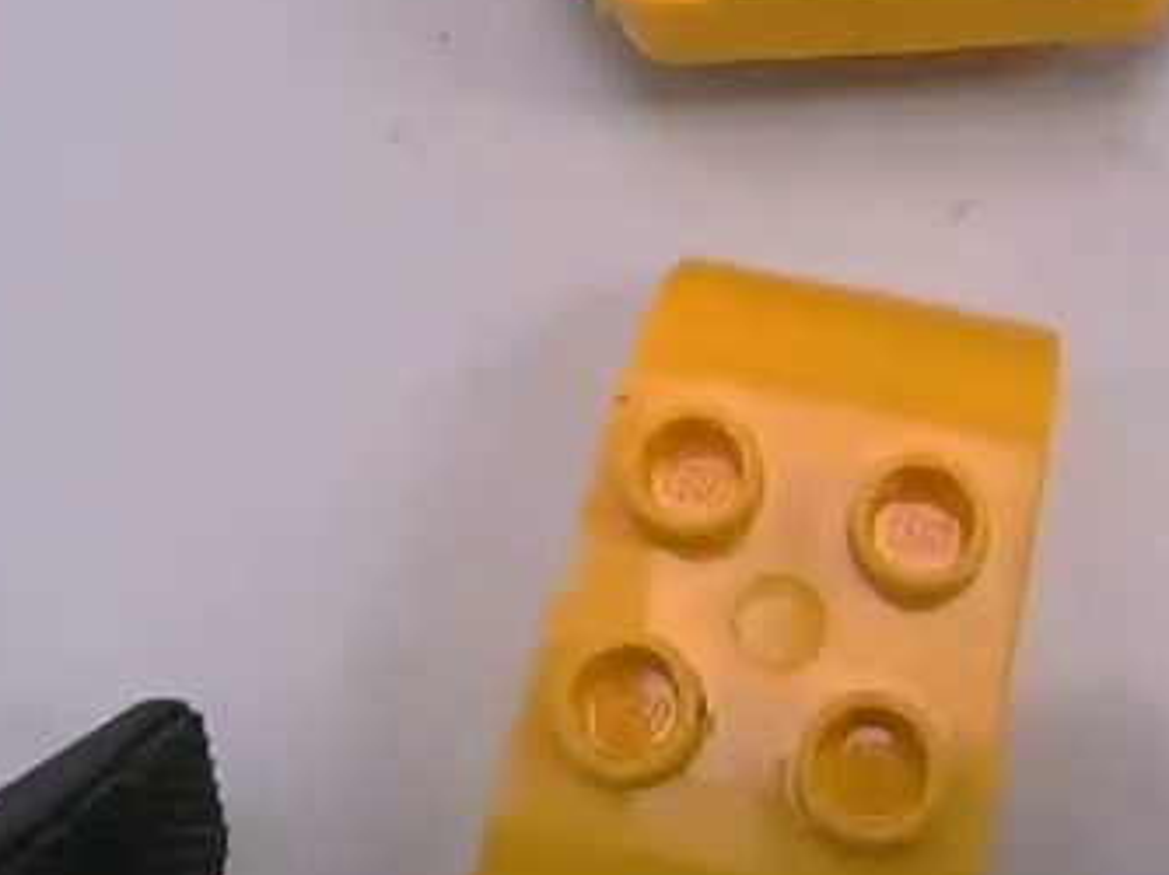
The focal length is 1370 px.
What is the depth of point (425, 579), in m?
0.12
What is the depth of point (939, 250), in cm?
12.8
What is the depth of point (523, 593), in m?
0.12
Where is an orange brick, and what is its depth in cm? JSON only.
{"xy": [771, 621], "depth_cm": 9.3}
